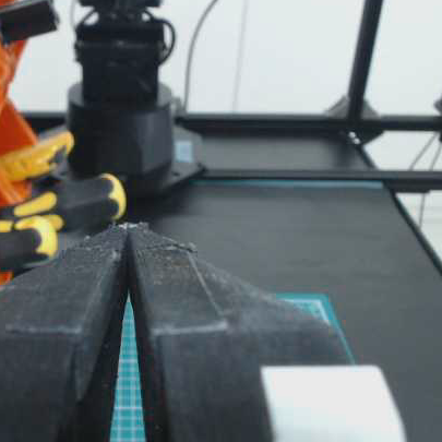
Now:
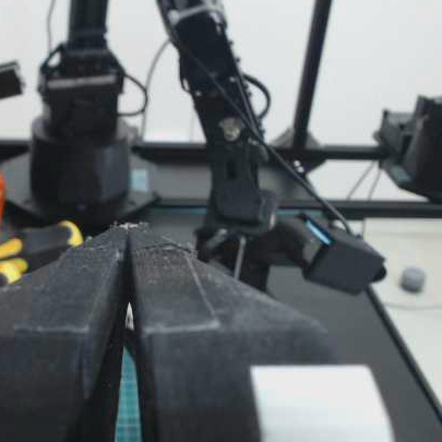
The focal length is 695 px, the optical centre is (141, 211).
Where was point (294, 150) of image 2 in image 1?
[349, 120]
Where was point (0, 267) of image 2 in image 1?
[32, 223]
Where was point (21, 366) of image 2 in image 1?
on the gripper
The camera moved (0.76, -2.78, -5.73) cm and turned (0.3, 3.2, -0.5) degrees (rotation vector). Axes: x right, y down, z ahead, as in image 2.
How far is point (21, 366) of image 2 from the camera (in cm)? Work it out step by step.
Match in image 1: it moves with the camera, so can't triangulate
Depth ≈ 5.5 cm
